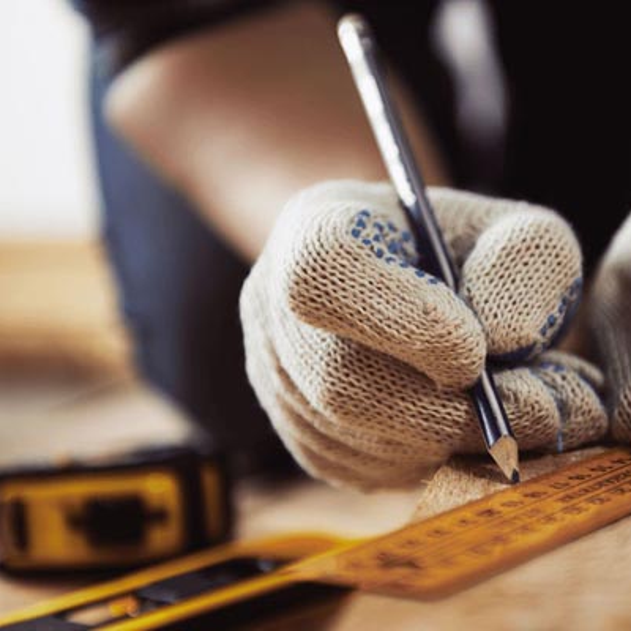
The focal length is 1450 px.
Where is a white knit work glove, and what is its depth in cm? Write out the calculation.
Position in the image: (412, 333)
Opposite edges: (245, 330), (598, 371)
Span in the image = √((598 − 245)² + (371 − 330)²) = 355 px
True span ≈ 10.7 cm
Depth = focal length × true span / span in the image = 1450 × 10.7 / 355 = 43.7 cm
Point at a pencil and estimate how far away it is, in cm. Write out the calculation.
Position in the image: (420, 216)
Opposite edges: (347, 18), (515, 481)
Span in the image = √((515 − 347)² + (481 − 18)²) = 493 px
True span ≈ 15.7 cm
Depth = focal length × true span / span in the image = 1450 × 15.7 / 493 = 46.2 cm
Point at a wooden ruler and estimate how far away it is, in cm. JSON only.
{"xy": [500, 527], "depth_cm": 38.6}
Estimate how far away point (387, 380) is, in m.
0.43
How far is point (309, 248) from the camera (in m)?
0.41
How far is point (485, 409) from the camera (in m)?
0.43
